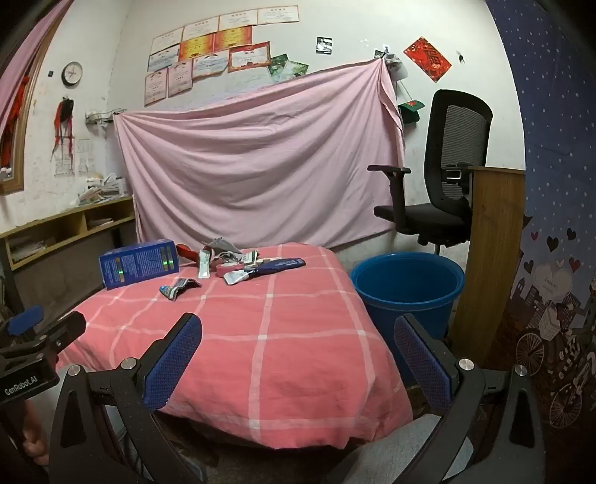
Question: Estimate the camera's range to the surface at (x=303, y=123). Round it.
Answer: about 115 cm

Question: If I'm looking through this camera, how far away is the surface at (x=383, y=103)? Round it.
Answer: about 110 cm

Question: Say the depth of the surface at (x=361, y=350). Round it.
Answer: about 20 cm

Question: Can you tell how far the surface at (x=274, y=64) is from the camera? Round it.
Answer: about 107 cm

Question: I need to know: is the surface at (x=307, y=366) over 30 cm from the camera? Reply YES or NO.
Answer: NO

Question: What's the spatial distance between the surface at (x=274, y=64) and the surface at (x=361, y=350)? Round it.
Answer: about 153 cm

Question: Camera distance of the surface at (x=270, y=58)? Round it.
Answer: about 106 cm

